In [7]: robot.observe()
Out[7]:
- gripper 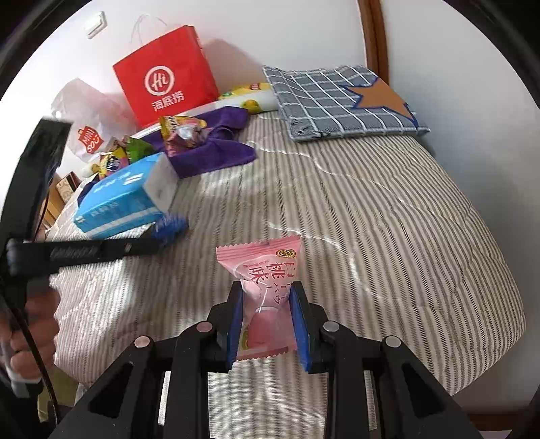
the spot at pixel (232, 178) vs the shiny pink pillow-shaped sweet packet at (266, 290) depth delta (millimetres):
153
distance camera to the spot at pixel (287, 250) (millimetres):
122
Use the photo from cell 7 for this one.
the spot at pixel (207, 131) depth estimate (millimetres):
306
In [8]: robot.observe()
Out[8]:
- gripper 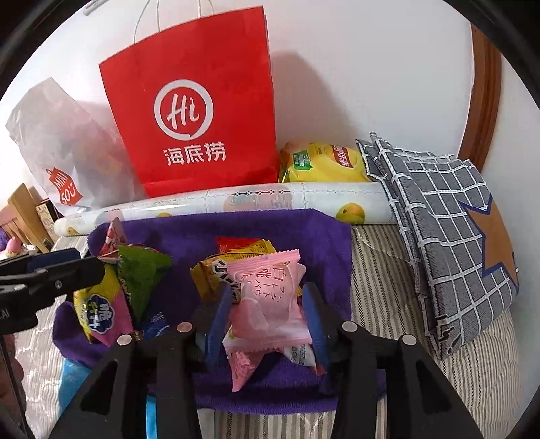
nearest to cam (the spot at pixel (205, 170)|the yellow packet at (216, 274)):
yellow packet at (216, 274)
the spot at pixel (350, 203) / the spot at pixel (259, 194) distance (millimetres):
115
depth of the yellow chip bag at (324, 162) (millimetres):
296
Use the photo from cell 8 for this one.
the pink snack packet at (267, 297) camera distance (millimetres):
131
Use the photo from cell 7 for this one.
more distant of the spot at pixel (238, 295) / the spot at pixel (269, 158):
spot at pixel (269, 158)
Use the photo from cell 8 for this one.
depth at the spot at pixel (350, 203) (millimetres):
244
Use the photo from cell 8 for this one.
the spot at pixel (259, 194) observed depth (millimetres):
250
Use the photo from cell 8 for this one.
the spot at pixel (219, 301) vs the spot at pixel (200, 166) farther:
spot at pixel (200, 166)
